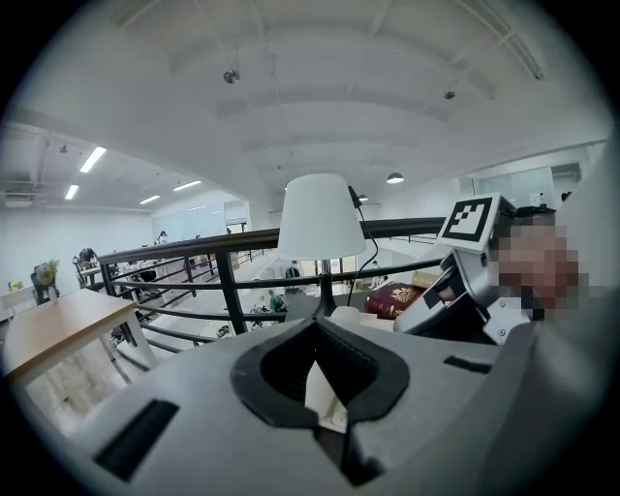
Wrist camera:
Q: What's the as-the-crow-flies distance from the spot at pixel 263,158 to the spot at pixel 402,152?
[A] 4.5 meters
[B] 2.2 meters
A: A
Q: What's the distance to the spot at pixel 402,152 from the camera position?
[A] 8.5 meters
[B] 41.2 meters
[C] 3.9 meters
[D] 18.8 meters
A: C
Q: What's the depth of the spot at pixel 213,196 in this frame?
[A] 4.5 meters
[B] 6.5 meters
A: A
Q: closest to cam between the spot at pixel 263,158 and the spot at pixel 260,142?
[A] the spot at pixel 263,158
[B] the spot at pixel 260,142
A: B
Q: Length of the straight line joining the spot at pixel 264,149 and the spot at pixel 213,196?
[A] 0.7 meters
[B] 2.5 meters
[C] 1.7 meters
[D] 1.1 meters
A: B
